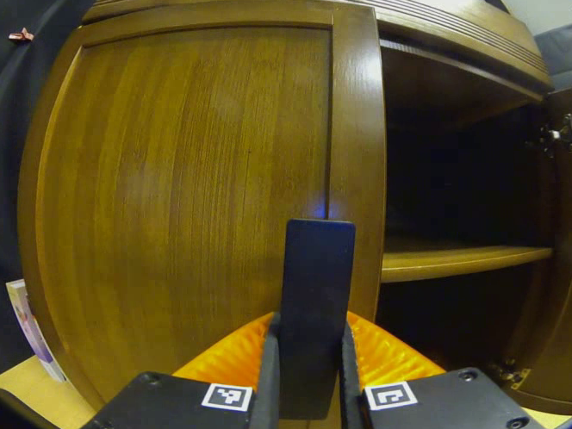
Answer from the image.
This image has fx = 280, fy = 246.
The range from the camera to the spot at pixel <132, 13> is 155mm.
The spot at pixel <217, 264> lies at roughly 163mm from the camera.
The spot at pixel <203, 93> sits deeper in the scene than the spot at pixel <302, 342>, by 43mm.
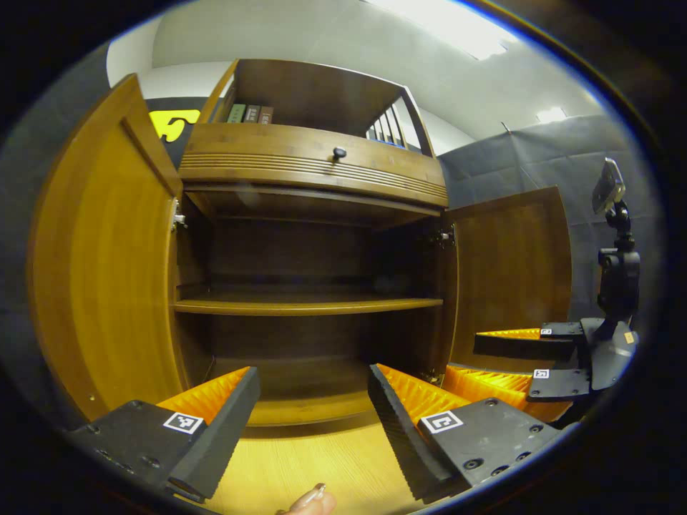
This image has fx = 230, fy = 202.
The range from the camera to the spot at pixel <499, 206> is 376mm.
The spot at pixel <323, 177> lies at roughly 390mm from the camera.
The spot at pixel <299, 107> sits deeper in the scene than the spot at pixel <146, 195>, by 527mm.
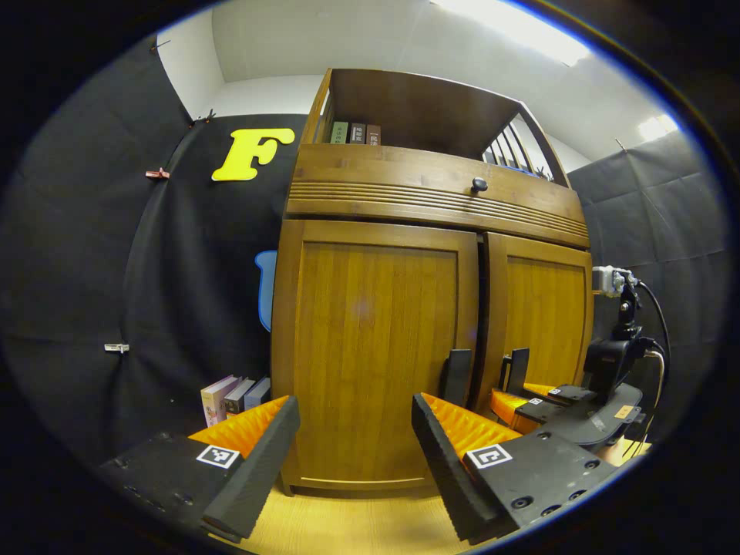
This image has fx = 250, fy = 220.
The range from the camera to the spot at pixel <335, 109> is 613mm.
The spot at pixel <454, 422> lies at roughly 103mm from the camera.
